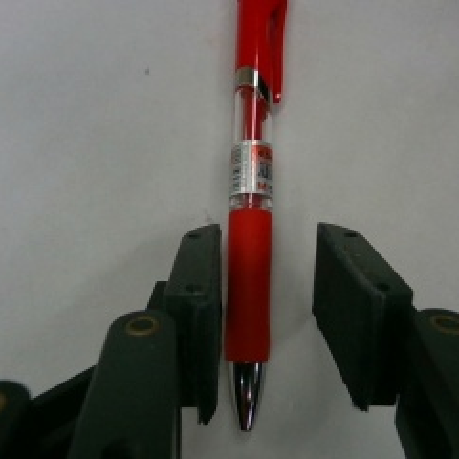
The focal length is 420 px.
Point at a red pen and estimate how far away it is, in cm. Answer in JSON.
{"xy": [245, 320], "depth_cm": 10.3}
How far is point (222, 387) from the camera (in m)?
0.109
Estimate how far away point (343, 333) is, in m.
0.081
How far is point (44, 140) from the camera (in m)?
0.121
